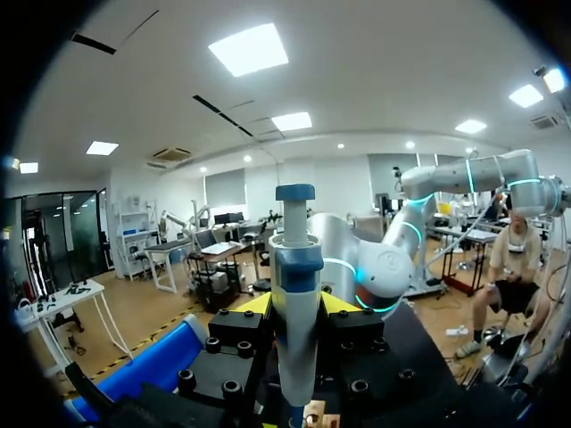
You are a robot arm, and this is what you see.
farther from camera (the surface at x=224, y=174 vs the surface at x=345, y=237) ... The surface at x=224, y=174.
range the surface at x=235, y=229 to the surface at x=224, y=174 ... 187 centimetres.
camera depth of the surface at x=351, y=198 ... 509 centimetres.
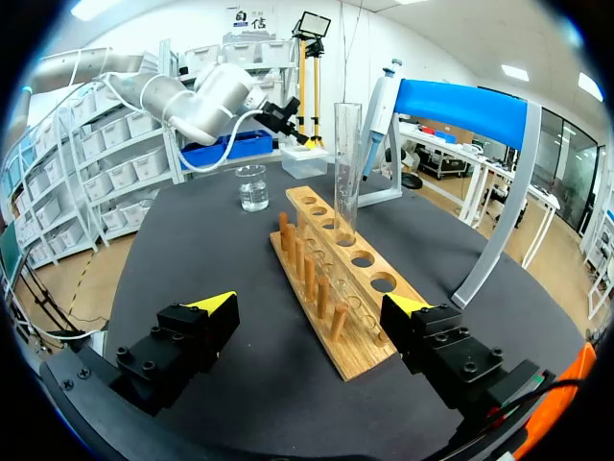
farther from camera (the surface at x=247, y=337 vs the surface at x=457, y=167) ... The surface at x=457, y=167.
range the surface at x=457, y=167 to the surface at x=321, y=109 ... 249 centimetres.
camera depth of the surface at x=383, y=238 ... 33 centimetres.
